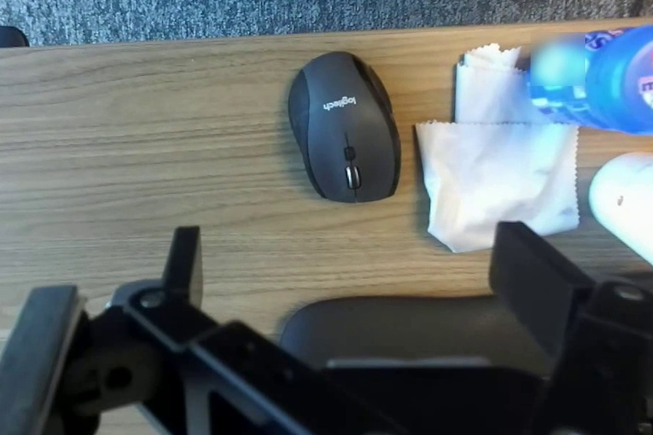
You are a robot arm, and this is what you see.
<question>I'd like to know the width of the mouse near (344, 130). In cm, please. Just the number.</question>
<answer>6.3</answer>
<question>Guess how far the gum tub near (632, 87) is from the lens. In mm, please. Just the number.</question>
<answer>264</answer>
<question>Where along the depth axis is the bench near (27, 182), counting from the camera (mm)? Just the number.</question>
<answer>411</answer>
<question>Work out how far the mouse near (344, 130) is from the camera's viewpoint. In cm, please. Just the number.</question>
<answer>34.3</answer>
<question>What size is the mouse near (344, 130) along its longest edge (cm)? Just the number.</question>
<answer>10.3</answer>
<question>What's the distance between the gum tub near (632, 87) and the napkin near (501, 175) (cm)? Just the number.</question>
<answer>11.3</answer>
